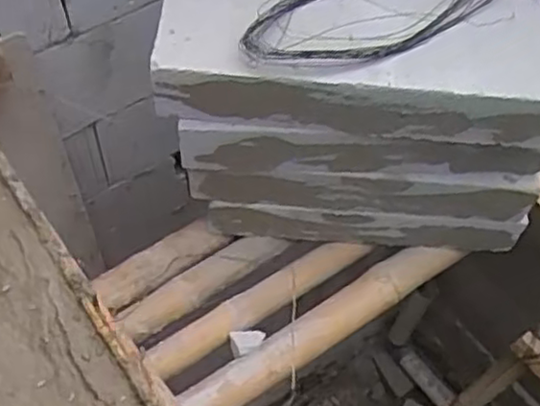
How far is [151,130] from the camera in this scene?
1361mm

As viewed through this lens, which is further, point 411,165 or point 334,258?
point 334,258

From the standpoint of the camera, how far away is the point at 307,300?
1.182 m

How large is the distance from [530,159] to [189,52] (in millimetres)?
514

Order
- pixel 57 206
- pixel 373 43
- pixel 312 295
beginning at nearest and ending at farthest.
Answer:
1. pixel 373 43
2. pixel 312 295
3. pixel 57 206

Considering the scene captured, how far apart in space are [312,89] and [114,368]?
457mm

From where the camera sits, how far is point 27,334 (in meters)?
0.577

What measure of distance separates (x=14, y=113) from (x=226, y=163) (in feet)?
1.198

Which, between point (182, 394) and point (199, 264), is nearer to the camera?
point (182, 394)

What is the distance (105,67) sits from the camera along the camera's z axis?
1.152 metres

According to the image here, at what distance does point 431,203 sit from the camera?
1.096 meters

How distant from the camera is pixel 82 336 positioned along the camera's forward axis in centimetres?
57.9

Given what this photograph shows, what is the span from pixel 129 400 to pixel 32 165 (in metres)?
0.789

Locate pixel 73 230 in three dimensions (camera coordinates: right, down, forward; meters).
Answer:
(-0.405, 0.057, 1.425)

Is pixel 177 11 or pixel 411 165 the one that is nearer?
pixel 177 11

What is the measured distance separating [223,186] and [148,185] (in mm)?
440

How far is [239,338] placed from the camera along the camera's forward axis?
111.5cm

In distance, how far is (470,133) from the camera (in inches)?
37.36

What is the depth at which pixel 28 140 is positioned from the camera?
1.181 meters

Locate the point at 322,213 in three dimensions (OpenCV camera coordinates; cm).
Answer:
(8.6, 1.7, 113.7)

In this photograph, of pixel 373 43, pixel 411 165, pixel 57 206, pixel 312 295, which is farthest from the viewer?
pixel 57 206

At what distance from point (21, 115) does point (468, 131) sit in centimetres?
69.6

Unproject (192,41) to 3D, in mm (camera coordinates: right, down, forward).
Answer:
(-102, -212, 908)
